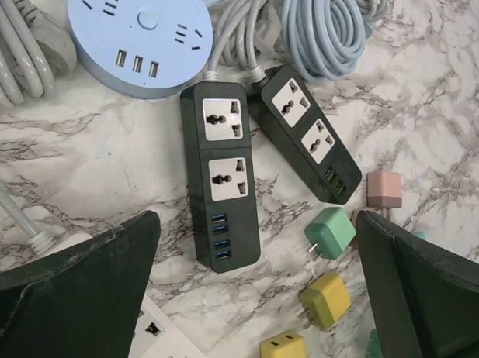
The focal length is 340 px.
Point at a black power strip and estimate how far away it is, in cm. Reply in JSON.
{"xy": [213, 101], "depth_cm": 27.4}
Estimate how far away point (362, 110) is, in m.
0.44
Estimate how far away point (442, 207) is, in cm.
53.2
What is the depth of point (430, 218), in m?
0.51
